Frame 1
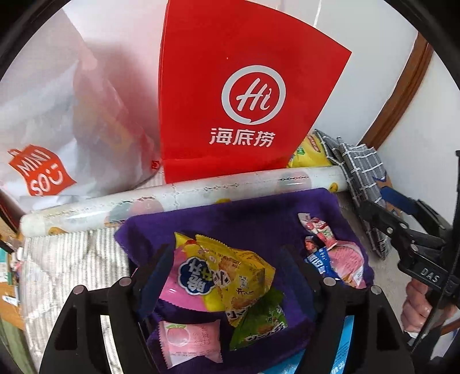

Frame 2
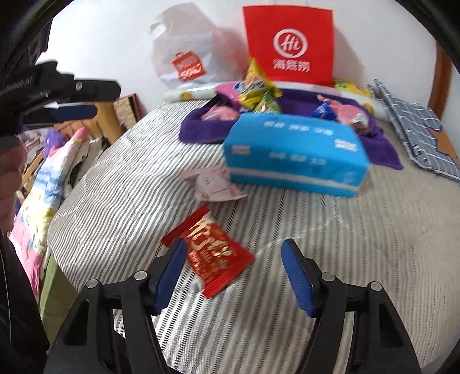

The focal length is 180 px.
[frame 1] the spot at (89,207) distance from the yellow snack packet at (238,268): 0.194 meters
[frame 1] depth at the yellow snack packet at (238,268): 0.112 meters
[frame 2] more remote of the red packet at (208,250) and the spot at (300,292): the red packet at (208,250)
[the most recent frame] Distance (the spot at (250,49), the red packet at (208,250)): 0.483 meters
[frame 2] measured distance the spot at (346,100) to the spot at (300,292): 0.432 meters
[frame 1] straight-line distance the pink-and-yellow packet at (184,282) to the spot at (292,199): 0.206 meters
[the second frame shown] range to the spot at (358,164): 0.140 meters
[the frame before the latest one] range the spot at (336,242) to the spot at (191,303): 0.210 meters
